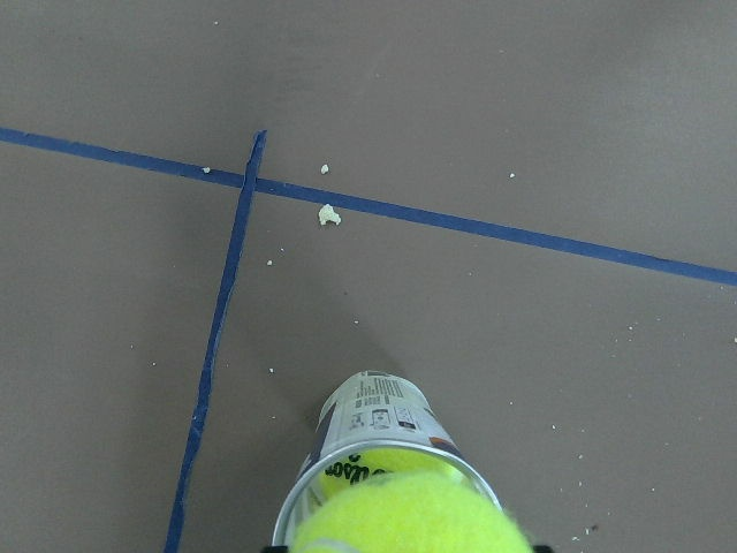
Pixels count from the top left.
<question>Along the viewing direction, how far away is the tape lines seen at column 461, row 226 (cm)?</question>
<answer>Approximately 38.8 cm</answer>
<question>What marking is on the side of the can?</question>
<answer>The side of the can has a printed label with a barcode and small text.</answer>
<question>Along the viewing direction, how far away is the spot at column 644, row 175 (cm)?</question>
<answer>Approximately 38.9 cm</answer>
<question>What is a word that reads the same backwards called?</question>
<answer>It is called a palindrome.</answer>
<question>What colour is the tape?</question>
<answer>The tape is blue.</answer>
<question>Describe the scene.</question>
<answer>A can of tennis balls lies on a flat, dull surface, with one ball at its open end close to the camera and another inside. Strips of tape cross on the surface beyond it. Small pale crumbs are scattered around.</answer>
